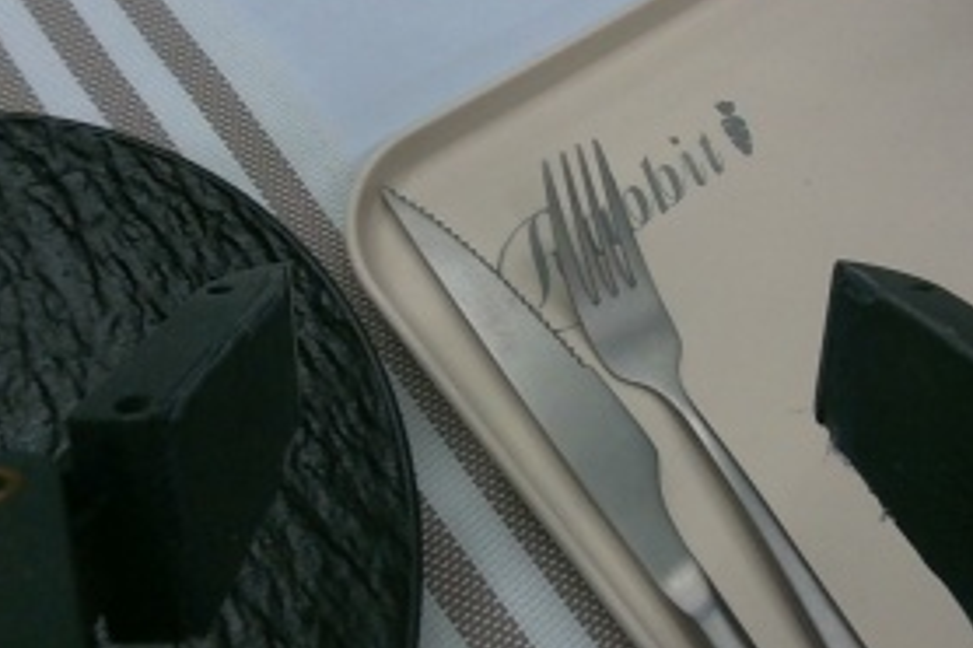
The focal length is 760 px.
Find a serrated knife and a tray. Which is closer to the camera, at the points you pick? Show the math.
Serrated knife: pixel (596, 436), depth ≈ 18.8 cm
Tray: pixel (925, 92), depth ≈ 25.6 cm
Comparison: 18.8 < 25.6
Answer: serrated knife
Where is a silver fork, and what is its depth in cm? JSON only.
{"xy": [631, 334], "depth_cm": 20.3}
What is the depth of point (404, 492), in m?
0.16
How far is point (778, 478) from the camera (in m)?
0.19
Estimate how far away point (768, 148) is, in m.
0.24
